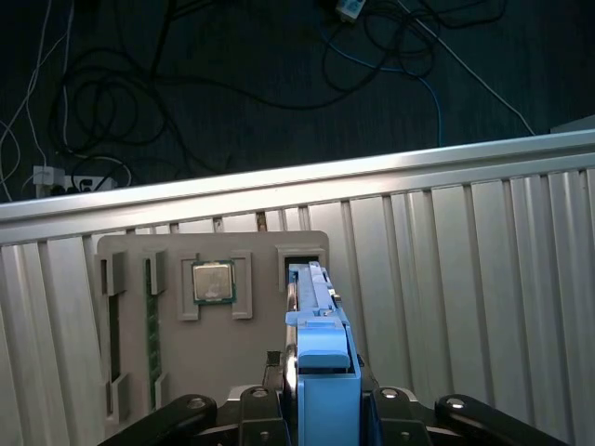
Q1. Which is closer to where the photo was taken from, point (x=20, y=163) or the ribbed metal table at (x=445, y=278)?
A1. the ribbed metal table at (x=445, y=278)

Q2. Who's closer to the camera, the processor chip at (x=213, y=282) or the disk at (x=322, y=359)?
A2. the disk

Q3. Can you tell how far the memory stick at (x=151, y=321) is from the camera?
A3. 31.6 cm

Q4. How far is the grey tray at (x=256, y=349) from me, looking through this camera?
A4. 33.4 cm

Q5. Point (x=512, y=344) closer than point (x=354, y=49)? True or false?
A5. true

